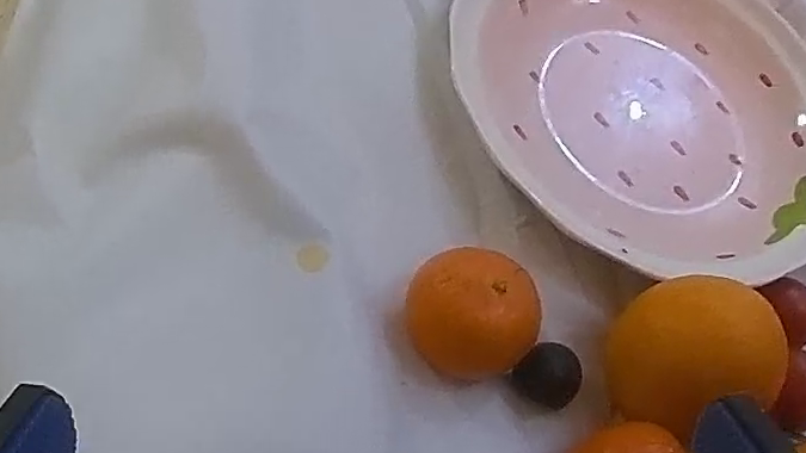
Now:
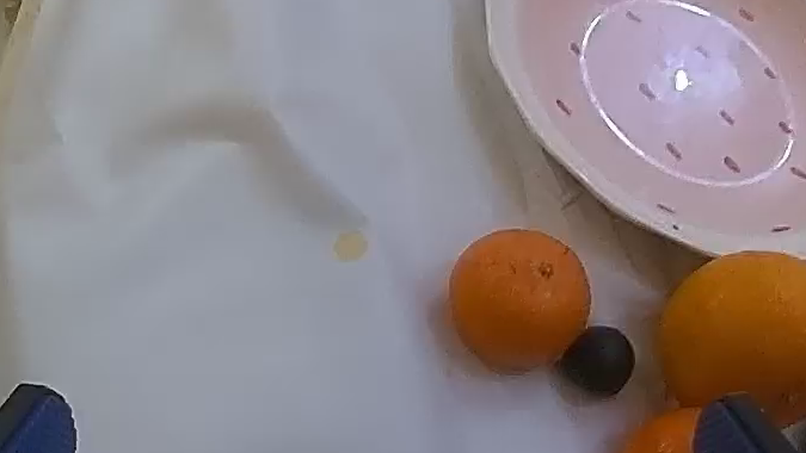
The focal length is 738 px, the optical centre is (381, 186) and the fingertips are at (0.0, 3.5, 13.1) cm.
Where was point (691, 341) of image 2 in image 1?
[637, 359]
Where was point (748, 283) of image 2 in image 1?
[693, 305]
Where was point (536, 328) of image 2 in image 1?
[488, 342]
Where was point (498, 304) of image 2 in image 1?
[452, 318]
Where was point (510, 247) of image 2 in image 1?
[465, 264]
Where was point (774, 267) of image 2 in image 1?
[719, 291]
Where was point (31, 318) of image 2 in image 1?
out of view
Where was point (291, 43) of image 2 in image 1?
[261, 61]
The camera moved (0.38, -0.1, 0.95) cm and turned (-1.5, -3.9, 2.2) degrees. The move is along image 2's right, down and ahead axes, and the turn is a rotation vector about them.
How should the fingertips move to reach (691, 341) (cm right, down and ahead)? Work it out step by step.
Same point in image 1: (637, 359)
Lens distortion: too large to triangulate
Depth: about 20.8 cm
Right of the camera: about 9.5 cm
Down from the camera: about 4.8 cm
From the fingertips = (right, down, depth) - fingertips = (9.5, 4.8, 20.8) - (0.0, 3.5, 13.1) = (9.5, 1.3, 7.7) cm
Would the fingertips close on that exact spot? no
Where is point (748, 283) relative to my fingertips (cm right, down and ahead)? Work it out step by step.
Same point in image 1: (693, 305)
Lens distortion: too large to triangulate
Depth: about 20.5 cm
Right of the camera: about 11.2 cm
Down from the camera: about 3.0 cm
From the fingertips = (right, down, depth) - fingertips = (11.2, 3.0, 20.5) - (0.0, 3.5, 13.1) = (11.2, -0.5, 7.4) cm
Would the fingertips close on that exact spot? no
